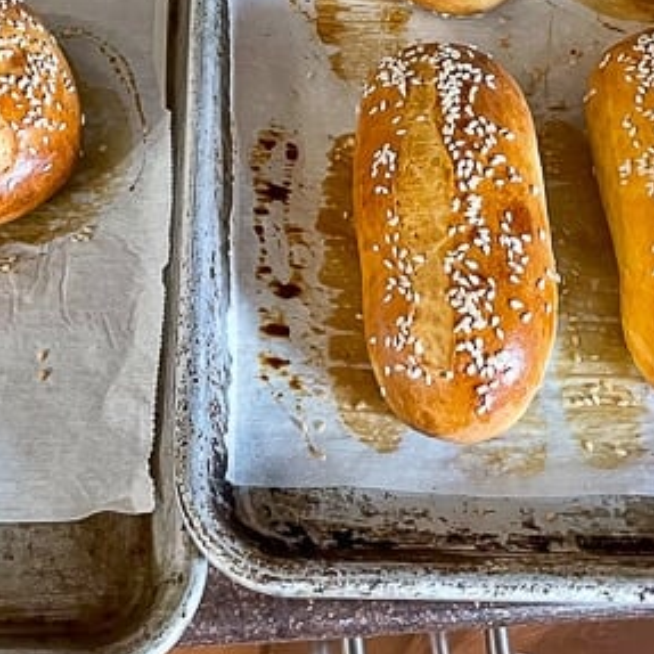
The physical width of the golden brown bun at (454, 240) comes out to 6.7 cm.
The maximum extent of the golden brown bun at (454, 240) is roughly 14.3 cm.
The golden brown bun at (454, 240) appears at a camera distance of 65.4 cm.
